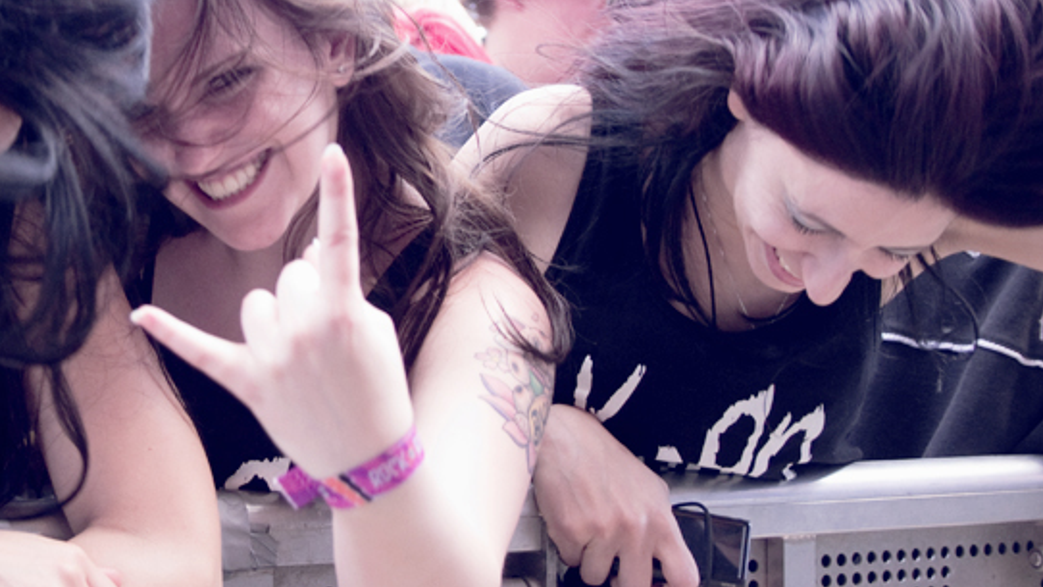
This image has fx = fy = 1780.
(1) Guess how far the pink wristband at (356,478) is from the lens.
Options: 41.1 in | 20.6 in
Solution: 41.1 in
